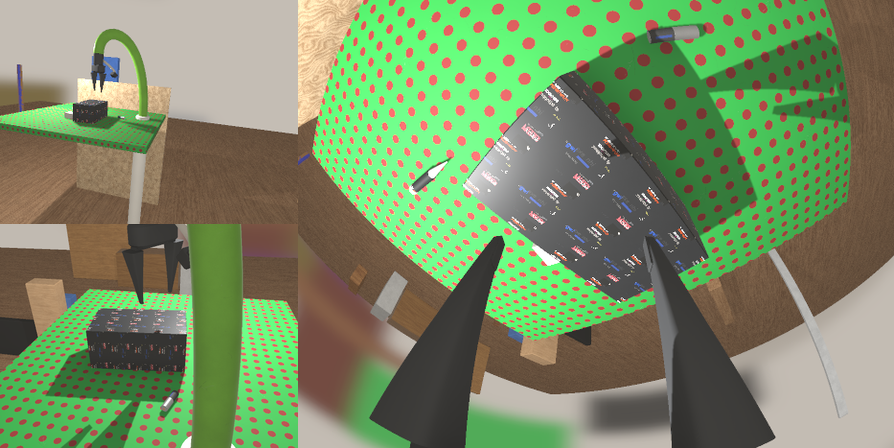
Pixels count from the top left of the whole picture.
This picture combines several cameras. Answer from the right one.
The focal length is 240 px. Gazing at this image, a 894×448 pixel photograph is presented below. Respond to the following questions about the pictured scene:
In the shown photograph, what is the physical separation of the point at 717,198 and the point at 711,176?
3.6 cm

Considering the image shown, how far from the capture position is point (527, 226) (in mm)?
202

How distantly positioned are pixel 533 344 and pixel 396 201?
123.2cm

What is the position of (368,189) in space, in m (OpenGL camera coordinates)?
(-0.396, 0.060, -0.280)

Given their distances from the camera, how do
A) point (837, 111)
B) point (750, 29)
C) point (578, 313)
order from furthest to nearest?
point (578, 313)
point (837, 111)
point (750, 29)

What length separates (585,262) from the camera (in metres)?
0.230

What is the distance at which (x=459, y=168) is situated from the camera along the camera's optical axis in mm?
269

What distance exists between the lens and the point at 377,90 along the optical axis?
0.611ft

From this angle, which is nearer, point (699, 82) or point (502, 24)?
point (502, 24)

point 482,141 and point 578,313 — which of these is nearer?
point 482,141

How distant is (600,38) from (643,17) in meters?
0.049

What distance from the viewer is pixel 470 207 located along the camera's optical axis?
0.308 metres

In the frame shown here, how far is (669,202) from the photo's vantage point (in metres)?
0.186

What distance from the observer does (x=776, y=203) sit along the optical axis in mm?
298

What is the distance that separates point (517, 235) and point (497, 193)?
168 millimetres

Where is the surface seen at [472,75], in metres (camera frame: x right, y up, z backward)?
(-0.133, 0.159, -0.198)

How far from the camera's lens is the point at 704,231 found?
0.333 metres
